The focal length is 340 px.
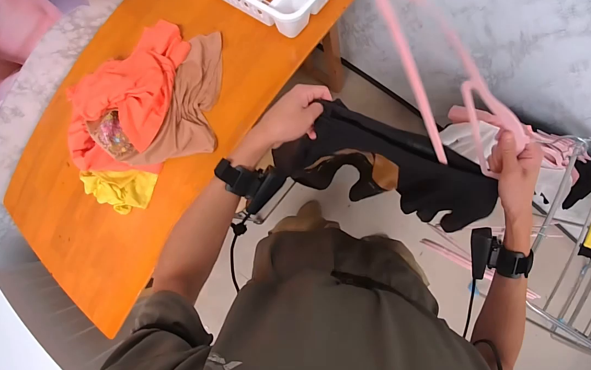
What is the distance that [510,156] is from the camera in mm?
333

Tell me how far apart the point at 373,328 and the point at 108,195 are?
2.212 ft

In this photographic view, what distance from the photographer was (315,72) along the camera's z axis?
135.2 centimetres

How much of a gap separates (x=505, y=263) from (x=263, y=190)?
0.338 m

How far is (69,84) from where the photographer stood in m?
0.774

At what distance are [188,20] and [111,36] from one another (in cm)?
24.0

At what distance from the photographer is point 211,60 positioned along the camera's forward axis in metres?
0.761

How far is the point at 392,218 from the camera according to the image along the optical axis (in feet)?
4.555

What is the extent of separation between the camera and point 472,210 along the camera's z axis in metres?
0.505

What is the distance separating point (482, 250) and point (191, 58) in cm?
73.4

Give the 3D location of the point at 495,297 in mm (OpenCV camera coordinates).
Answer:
(262, 161, 380)

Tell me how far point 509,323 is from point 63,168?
1.017 meters

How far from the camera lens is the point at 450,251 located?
73.0 centimetres

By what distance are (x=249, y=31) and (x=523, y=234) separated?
0.740 meters

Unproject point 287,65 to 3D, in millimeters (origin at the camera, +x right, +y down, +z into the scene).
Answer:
(-22, -287, 782)

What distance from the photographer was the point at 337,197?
1438 millimetres

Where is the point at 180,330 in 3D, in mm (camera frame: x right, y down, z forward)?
(-112, 141, 290)

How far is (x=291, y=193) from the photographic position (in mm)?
1447
